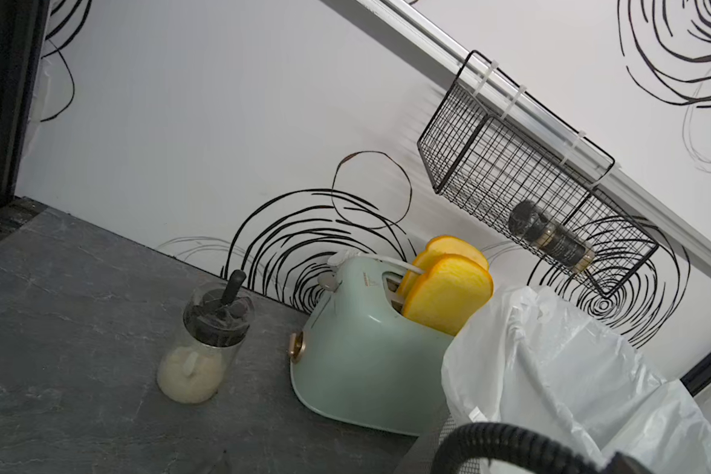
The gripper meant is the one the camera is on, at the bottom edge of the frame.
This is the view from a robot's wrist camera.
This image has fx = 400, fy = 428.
1. The mint-green toaster: nearer than 20 cm to the end effector's fingertips? (yes/no)
no
